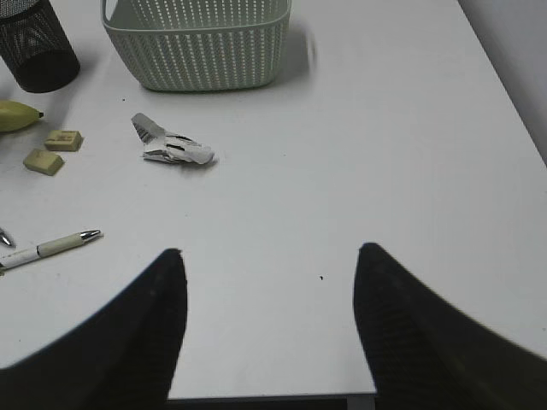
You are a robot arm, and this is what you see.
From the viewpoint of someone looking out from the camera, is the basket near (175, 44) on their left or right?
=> left
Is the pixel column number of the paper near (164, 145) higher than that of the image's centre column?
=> no
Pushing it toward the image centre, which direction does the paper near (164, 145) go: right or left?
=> right
